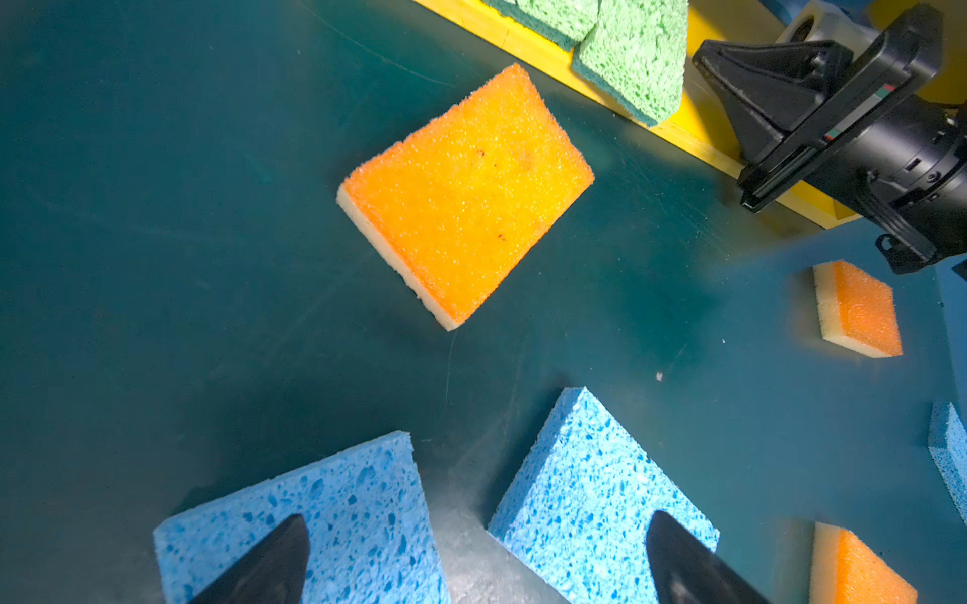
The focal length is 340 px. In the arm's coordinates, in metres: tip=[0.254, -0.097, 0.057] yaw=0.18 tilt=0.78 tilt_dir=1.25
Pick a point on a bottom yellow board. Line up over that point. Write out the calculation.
Bottom yellow board: at (704, 131)
Going straight down, the gripper lands at: (429, 491)
Offset right in the image ~ 0.204 m
Offset up in the image ~ 0.212 m
Image right, in the arm's axes = (cos(yaw), sin(yaw)) = (cos(0.18), sin(0.18)) = (0.984, 0.179)
Image up, in the arm's axes = (-sin(yaw), cos(yaw)) = (-0.179, 0.984)
Move = offset right * image right + offset up * image up = 0.204 * (0.984, 0.179) + 0.212 * (-0.179, 0.984) = (0.163, 0.245) m
Goal = tip + move = (0.254, -0.097) + (0.163, 0.245) = (0.417, 0.148) m
Distance to move = sqrt(0.163**2 + 0.245**2) = 0.294 m
Lined up to begin with (within 0.02 m)? 0.294 >= 0.02, so no
